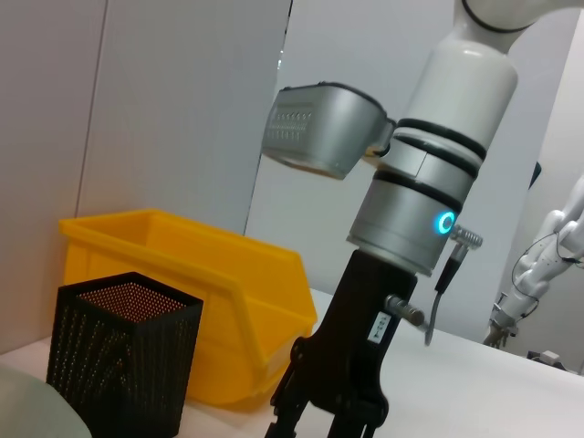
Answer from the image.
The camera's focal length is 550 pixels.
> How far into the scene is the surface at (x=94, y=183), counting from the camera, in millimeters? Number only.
545
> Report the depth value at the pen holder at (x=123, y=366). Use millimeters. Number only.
359
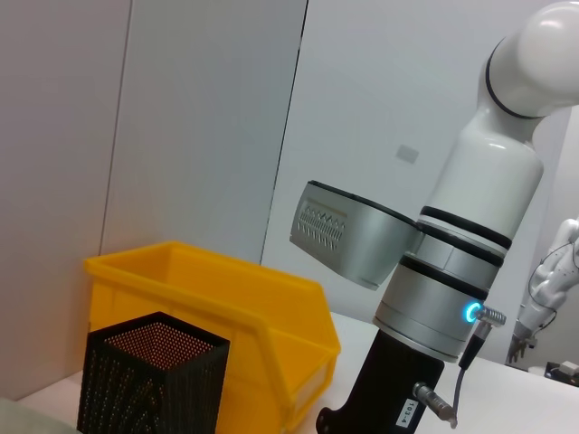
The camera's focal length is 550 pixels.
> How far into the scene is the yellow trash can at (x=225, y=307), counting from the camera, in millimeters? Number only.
451
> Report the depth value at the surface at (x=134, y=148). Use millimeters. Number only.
545
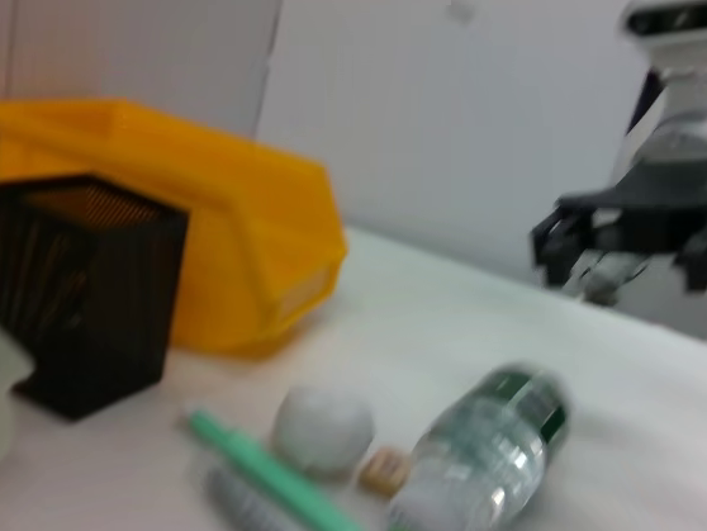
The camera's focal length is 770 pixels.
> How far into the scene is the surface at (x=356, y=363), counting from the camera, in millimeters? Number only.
553
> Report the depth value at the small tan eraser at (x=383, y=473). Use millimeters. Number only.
405
